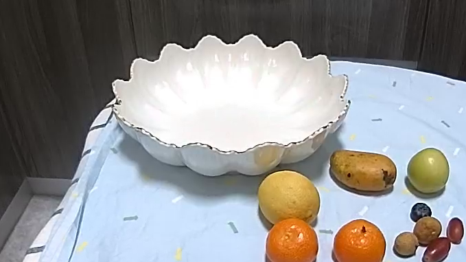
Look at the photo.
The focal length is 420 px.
Q: left or right: which way should the mango move to be centred horizontally in the shot?
A: Left.
Q: Does the width of the mango fall short of 80 millimeters?
A: Yep.
Q: Relative to where the green apple is in the frame, is the white scalloped bowl at column 229, row 108 up or down?
A: Up.
